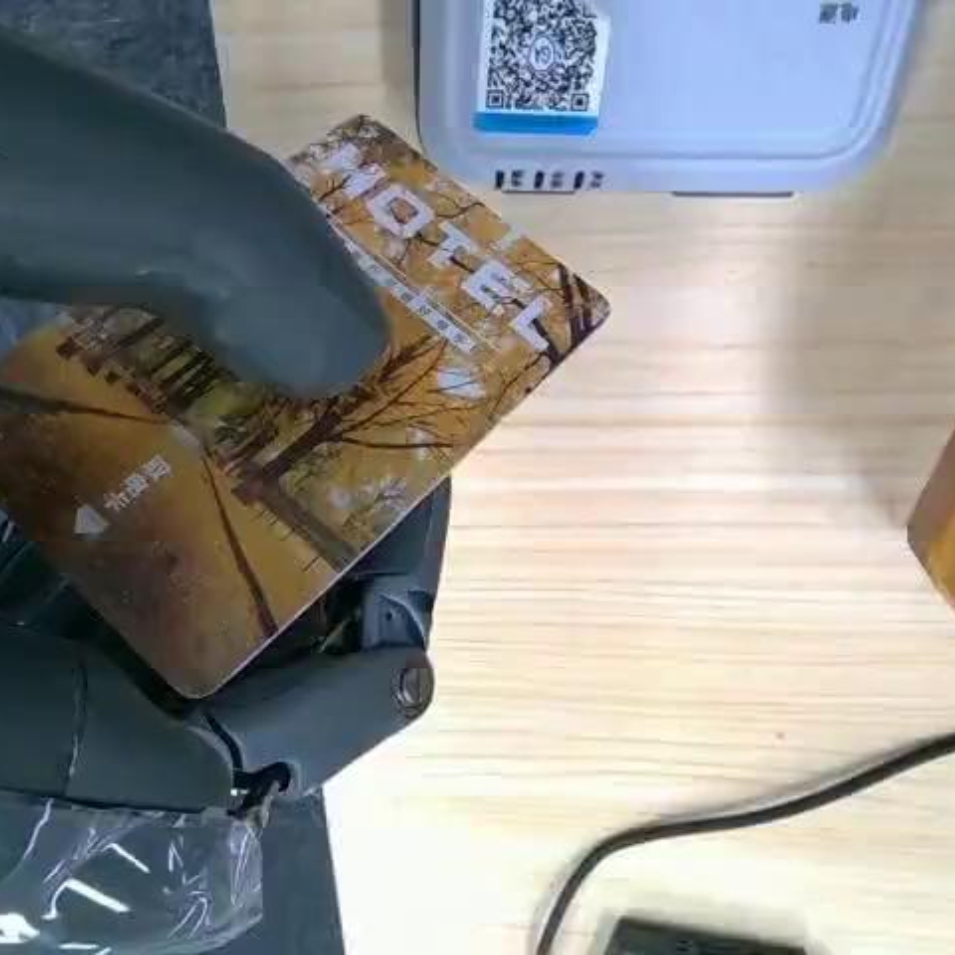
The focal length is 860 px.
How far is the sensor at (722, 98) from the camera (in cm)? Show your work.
True span ≈ 8.8 cm
Edges: (418, 98), (898, 98)
Span in the image = 898 - 418 = 480 px
Depth = focal length · true span / span in the image = 860 · 8.8 / 480 = 15.8 cm
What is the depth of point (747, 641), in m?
0.250
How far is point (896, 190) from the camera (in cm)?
18.6
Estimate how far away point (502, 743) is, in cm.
28.6
